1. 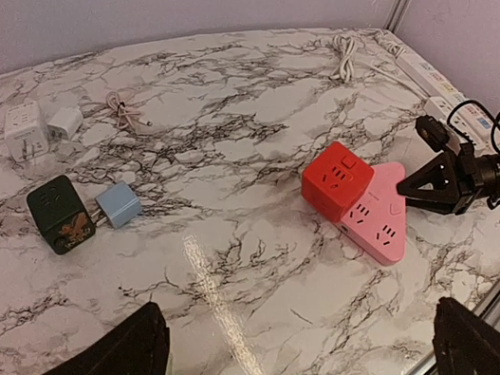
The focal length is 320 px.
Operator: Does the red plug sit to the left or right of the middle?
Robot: right
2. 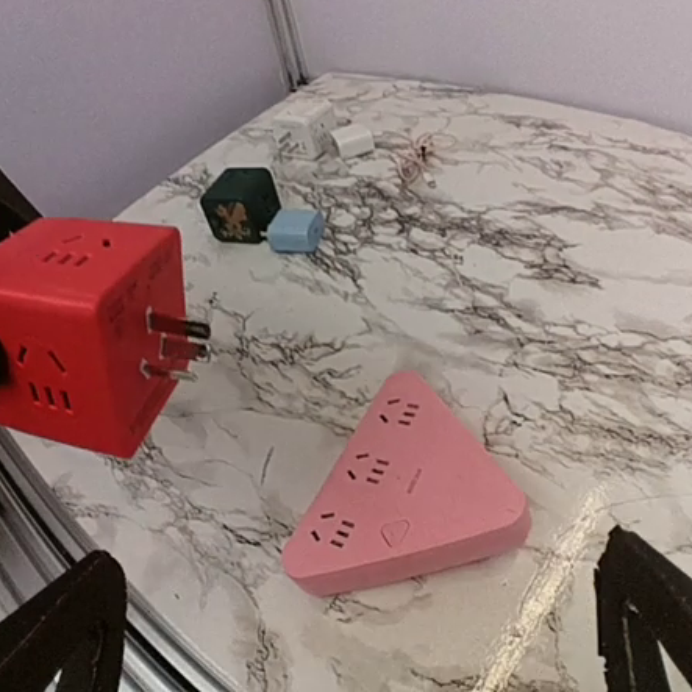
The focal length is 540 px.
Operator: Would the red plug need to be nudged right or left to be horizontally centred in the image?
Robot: right
